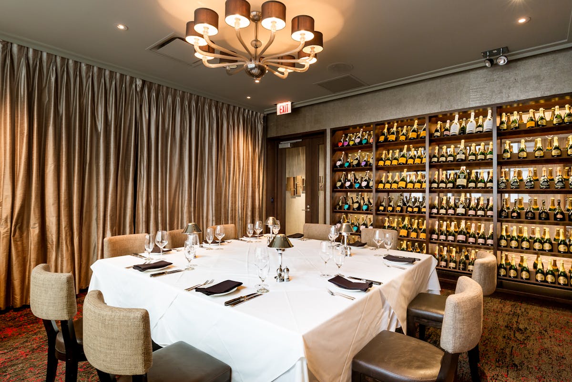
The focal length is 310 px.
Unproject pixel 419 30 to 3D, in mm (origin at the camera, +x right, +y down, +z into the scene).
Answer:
(1360, -1632, 3135)

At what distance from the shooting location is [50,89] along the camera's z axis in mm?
3545

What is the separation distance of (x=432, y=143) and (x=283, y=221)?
315cm

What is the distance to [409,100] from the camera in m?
4.55

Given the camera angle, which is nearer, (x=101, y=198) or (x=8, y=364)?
(x=8, y=364)

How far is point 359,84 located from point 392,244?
2.74 meters

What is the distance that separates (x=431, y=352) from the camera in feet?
4.99

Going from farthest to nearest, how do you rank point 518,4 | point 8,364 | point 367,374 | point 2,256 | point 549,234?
point 549,234 > point 2,256 > point 518,4 > point 8,364 > point 367,374

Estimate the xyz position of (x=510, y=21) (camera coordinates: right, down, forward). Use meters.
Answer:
(2.17, -1.63, 2.97)

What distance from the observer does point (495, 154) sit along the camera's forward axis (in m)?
3.81

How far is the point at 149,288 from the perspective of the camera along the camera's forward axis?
179 cm

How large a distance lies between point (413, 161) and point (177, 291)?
393cm

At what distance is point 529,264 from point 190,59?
196 inches

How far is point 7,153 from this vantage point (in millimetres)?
3230

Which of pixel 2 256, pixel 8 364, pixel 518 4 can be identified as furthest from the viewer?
pixel 2 256

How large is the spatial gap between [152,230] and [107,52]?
91.6 inches

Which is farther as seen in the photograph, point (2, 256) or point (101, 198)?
point (101, 198)

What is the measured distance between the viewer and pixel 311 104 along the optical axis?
5.61 meters

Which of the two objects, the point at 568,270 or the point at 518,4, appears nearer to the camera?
the point at 518,4

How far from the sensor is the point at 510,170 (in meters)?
4.02

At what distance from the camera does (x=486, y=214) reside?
13.2 feet

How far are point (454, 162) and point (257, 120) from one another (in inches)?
144

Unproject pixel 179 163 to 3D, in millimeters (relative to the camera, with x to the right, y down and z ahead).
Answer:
(-1667, -431, 4828)
